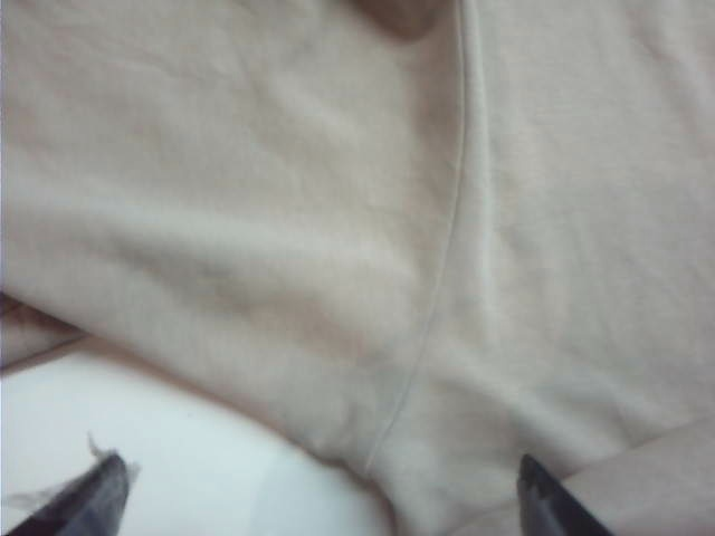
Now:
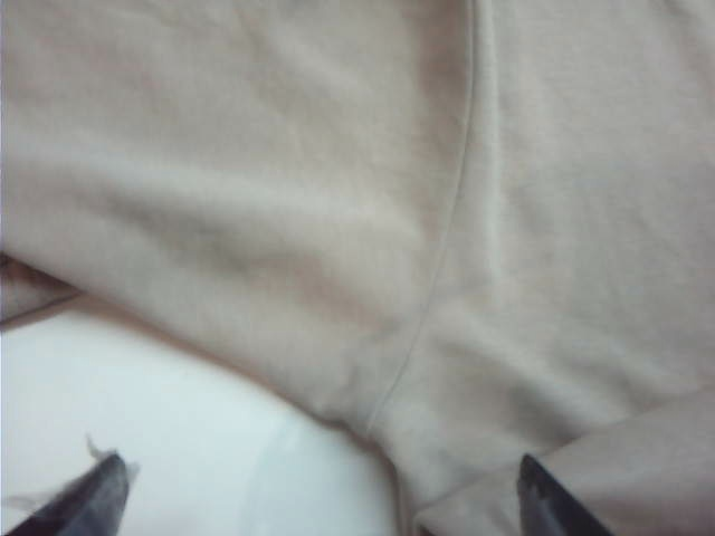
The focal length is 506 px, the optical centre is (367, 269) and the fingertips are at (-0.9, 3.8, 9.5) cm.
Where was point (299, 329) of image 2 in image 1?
[299, 369]
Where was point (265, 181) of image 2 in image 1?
[266, 224]
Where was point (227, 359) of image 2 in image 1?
[229, 398]
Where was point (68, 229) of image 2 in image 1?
[78, 274]
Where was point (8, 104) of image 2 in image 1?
[17, 152]
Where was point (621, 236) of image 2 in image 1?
[611, 271]
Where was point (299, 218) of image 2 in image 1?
[300, 260]
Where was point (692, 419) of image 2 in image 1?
[683, 453]
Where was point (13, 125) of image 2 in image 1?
[25, 173]
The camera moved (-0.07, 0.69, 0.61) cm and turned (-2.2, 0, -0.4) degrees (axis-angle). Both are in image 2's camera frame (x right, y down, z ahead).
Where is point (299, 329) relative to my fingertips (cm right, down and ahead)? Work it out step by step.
Same point in image 1: (299, 369)
Lens distortion: small
Corrected for the turn = (299, 369) rotated by (2.2, 0, 0.4) degrees = (299, 348)
Parallax in y = 348 − 329 = 19 px
Pixels from centre = 348 − 269 = 79 px
Depth = (focal length × move down − pixels from centre × move ahead) ÷ parallax = (506 × 0.69 − 79 × 0.61) ÷ 19 = (349.14 − 48.19) ÷ 19 = 300.95 ÷ 19 = 15.8 cm
Right of the camera = (x − centre x) × depth ÷ focal length = (299 − 367) × 15.8 ÷ 506 = -2.1 cm
Down from the camera = (y − centre y) × depth ÷ focal length = (329 − 269) × 15.8 ÷ 506 = 1.9 cm
Offset = (right, down, depth) − fingertips = (-2.1, 1.9, 15.8) − (-0.9, 3.8, 9.5) = (-1.2, -1.9, 6.3) cm
Between the fingers? no
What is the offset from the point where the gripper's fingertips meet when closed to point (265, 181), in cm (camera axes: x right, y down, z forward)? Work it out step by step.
Same point in image 1: (266, 224)
Lens distortion: small
Corrected for the turn = (266, 224) rotated by (2.2, 0, 0.4) degrees = (266, 204)
Parallax in y = 204 − 181 = 23 px
Pixels from centre = 204 − 269 = -65 px
Depth = (focal length × move down − pixels from centre × move ahead) ÷ parallax = (506 × 0.69 − (-65) × 0.61) ÷ 23 = (349.14 − (-39.65)) ÷ 23 = 388.79 ÷ 23 = 16.9 cm
Right of the camera = (x − centre x) × depth ÷ focal length = (265 − 367) × 16.9 ÷ 506 = -3.4 cm
Down from the camera = (y − centre y) × depth ÷ focal length = (181 − 269) × 16.9 ÷ 506 = -2.9 cm
Offset = (right, down, depth) − fingertips = (-3.4, -2.9, 16.9) − (-0.9, 3.8, 9.5) = (-2.5, -6.7, 7.4) cm
Between the fingers? no
